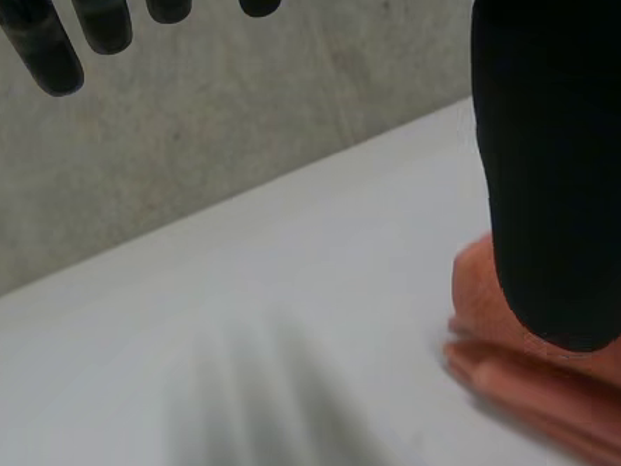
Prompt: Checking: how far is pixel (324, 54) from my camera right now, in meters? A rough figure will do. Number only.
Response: 0.69

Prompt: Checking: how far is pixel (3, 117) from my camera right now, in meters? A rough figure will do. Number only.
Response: 0.62

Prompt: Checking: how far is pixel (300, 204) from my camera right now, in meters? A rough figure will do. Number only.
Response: 0.60

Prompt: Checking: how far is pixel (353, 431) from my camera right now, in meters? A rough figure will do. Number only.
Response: 0.27

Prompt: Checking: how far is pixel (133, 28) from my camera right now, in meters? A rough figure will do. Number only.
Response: 0.63

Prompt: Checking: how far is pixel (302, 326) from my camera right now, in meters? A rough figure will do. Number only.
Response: 0.38

